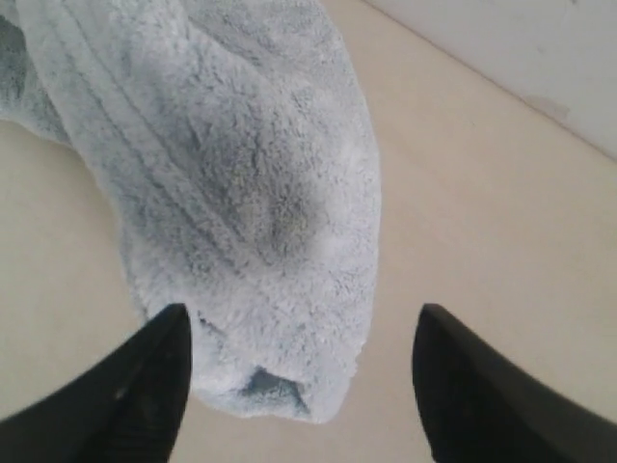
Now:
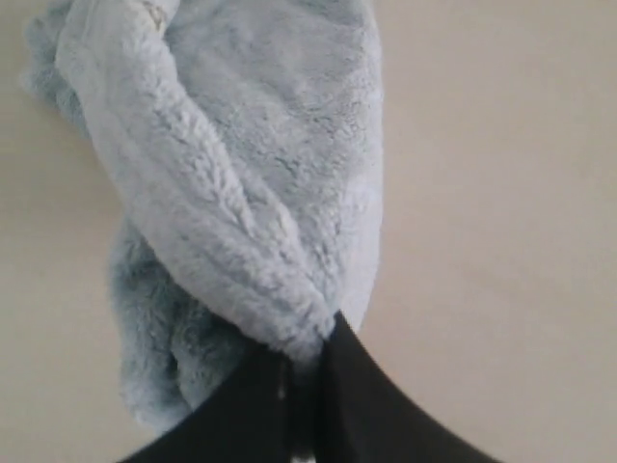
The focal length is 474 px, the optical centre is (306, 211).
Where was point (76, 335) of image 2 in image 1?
out of view
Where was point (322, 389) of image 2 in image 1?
on the gripper
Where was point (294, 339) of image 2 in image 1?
moved
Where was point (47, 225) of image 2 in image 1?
out of view
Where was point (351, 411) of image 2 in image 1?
on the gripper
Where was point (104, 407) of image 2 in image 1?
out of view
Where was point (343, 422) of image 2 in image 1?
on the gripper
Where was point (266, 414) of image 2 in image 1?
on the gripper
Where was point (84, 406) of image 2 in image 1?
out of view
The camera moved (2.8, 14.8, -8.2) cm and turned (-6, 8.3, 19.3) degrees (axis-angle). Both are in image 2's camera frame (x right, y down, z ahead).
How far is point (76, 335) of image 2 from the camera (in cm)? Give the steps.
In image 1: out of view, so can't triangulate
Estimated depth ≈ 27.3 cm
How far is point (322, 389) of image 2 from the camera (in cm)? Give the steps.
In image 1: it moves with the camera, so can't triangulate
Estimated depth ≈ 8.9 cm
